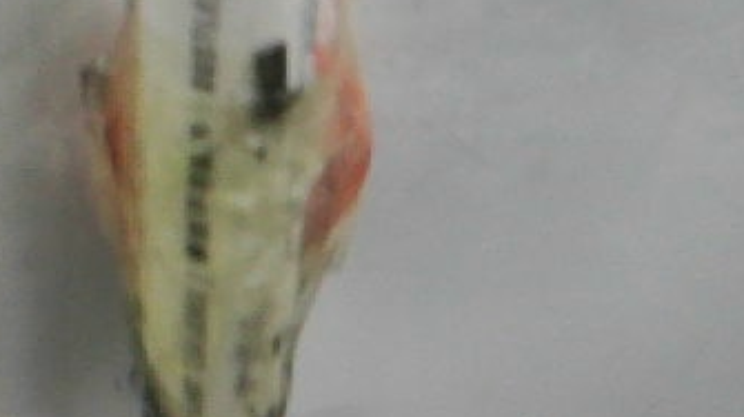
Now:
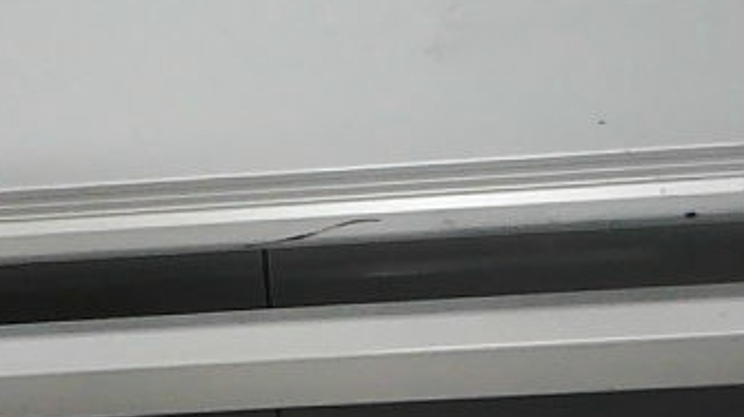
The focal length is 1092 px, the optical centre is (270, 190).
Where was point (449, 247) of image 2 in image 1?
out of view
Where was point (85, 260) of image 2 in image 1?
out of view
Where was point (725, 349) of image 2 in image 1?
out of view
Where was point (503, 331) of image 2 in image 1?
out of view
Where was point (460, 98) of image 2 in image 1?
out of view
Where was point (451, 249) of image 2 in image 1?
out of view
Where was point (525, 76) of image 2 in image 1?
out of view
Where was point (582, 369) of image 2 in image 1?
out of view
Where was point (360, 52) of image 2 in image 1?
out of view
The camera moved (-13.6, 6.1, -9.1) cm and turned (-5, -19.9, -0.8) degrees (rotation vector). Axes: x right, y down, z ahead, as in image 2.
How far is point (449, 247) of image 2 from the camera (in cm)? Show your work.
In image 1: out of view, so can't triangulate
Depth by eye ≈ 26.9 cm
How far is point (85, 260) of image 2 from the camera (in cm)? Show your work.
In image 1: out of view, so can't triangulate
Depth by eye ≈ 26.8 cm
